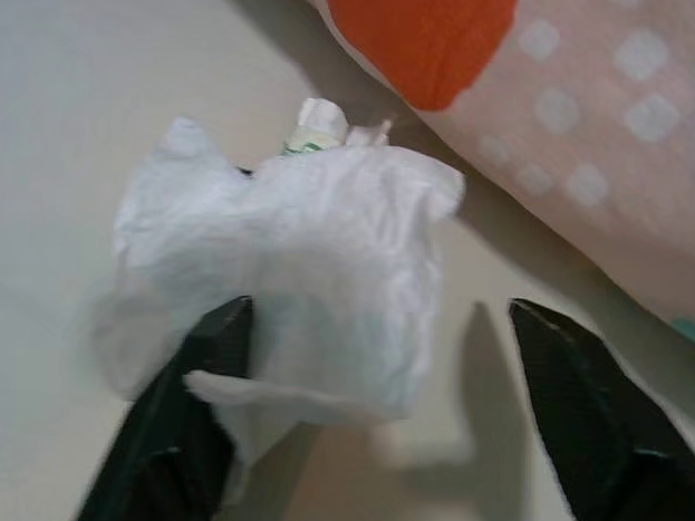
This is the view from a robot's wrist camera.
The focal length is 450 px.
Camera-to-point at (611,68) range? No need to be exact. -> In this image, the depth of the point at (611,68) is roughly 4 inches.
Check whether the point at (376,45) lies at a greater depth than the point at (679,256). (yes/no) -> Yes
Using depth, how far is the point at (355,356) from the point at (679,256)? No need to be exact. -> Between the point at (355,356) and the point at (679,256), the distance is 4 inches.
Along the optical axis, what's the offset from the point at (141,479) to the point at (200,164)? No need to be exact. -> Compared with the point at (141,479), the point at (200,164) is farther from the lens by 2 inches.
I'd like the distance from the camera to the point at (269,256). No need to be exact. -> From the viewpoint of this photo, the point at (269,256) is 4 inches away.
